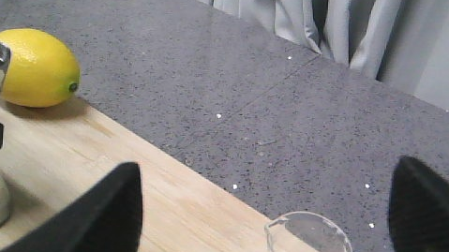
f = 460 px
Please find the distance between the lemon and the gripper's fingertips. Use centimetres. A rough figure will do.
32 cm

